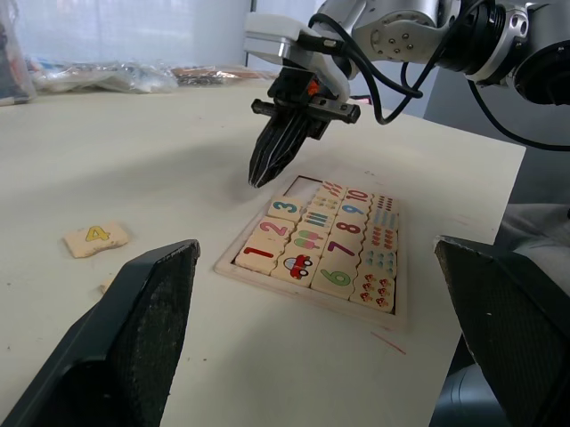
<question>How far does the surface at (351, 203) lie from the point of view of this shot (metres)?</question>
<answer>The surface at (351, 203) sits about 0.358 metres away.</answer>
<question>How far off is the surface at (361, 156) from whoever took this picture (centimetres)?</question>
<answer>It's 50.9 centimetres away.</answer>
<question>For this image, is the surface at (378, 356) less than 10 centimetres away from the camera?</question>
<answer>no</answer>
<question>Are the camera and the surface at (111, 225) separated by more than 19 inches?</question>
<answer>no</answer>
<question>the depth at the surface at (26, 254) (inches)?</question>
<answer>About 9.0 inches from the camera.</answer>
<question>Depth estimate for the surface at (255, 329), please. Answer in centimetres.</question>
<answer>Depth: 20.3 centimetres.</answer>
